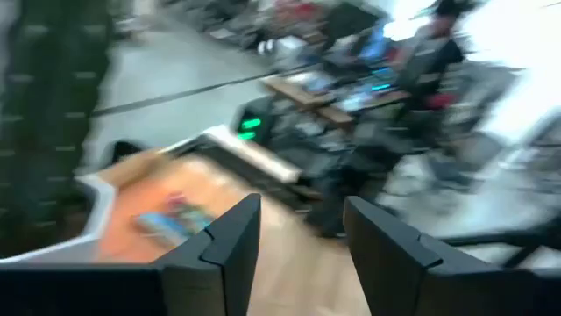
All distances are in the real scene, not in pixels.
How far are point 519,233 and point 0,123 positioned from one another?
2.536 feet

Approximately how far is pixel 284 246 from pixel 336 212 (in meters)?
0.150

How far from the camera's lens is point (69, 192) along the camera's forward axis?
10.22 inches

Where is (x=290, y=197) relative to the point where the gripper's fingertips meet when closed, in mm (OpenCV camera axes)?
(9, 71, 587)

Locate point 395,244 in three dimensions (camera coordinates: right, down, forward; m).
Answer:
(0.027, 0.020, 0.069)

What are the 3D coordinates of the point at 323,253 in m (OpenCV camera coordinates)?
(0.083, 0.192, 0.586)

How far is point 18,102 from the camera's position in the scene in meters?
0.196

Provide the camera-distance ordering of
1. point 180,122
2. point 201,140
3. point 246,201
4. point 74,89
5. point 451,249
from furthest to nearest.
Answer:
1. point 180,122
2. point 201,140
3. point 74,89
4. point 246,201
5. point 451,249

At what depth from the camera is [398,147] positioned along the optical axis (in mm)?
468

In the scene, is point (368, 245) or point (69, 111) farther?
point (69, 111)

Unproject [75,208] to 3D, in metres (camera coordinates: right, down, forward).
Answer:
(-0.214, 0.050, 0.291)

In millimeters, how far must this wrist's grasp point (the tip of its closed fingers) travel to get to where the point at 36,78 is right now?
211

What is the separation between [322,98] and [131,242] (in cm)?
143.2

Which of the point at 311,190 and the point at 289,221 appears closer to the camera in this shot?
the point at 311,190

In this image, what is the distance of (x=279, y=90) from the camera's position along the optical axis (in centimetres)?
164.5

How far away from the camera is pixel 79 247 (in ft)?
0.872

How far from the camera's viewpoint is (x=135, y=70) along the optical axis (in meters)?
2.957

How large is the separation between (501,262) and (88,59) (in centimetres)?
77.4

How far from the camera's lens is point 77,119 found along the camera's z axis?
0.719ft

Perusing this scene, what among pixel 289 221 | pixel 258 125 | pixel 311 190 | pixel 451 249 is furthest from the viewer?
pixel 258 125

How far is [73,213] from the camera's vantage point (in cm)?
28.5

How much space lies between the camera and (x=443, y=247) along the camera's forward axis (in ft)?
0.216

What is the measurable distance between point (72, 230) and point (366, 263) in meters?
0.308

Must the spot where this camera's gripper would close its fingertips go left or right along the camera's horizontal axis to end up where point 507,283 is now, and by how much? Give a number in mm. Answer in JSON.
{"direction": "right", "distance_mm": 22}

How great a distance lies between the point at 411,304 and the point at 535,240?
0.681m

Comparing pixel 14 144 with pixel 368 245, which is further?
pixel 14 144

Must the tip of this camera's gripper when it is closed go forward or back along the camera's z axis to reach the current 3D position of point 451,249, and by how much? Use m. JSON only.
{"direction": "back", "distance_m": 0.044}
